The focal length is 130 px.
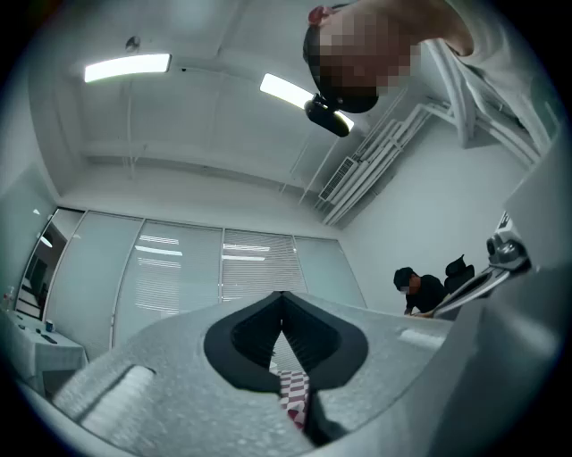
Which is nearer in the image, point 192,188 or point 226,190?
point 192,188

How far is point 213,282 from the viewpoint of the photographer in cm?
129.8

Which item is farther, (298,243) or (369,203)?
(369,203)

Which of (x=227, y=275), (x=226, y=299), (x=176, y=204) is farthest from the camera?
(x=176, y=204)

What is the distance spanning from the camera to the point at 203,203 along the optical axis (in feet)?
6.193

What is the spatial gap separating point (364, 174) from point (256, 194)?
205.7cm

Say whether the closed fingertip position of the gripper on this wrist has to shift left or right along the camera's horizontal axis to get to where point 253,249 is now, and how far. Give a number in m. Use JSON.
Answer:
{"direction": "left", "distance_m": 0.448}

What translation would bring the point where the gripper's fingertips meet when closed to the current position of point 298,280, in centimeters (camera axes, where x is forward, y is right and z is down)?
(166.3, 16.5, 68.5)

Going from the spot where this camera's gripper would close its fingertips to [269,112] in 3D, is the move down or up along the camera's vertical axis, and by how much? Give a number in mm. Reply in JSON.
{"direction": "up", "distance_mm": 1772}

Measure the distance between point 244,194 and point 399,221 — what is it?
2.804m

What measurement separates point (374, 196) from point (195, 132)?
343.7cm

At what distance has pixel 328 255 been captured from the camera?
235.2 cm

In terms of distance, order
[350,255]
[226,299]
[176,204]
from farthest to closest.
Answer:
[350,255] > [176,204] > [226,299]

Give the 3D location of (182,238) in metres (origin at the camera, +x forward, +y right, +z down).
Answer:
(1.428, -1.267, 0.144)

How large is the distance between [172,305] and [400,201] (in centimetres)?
344.6

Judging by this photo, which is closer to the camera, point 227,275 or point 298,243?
point 227,275

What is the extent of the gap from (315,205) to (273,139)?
70.86 inches

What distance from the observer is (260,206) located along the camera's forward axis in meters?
2.411

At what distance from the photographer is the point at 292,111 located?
168.1cm

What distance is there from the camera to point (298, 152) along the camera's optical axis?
7.386 ft

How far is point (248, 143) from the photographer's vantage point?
196.3 centimetres

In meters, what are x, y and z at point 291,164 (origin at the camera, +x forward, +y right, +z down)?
(2.419, 0.120, -1.189)

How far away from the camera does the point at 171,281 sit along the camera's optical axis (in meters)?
1.083

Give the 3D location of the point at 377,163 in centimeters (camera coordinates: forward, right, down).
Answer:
(193.0, 158.3, -109.3)

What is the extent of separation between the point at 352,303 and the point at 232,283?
1.834 metres

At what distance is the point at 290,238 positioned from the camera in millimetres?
2238

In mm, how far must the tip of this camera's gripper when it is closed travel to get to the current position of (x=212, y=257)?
1650
